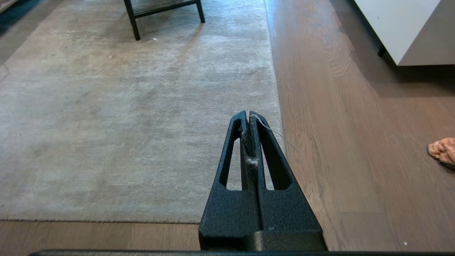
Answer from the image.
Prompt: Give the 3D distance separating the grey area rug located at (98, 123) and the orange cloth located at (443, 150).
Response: 1.299 m

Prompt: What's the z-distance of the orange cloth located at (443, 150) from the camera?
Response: 0.774 m

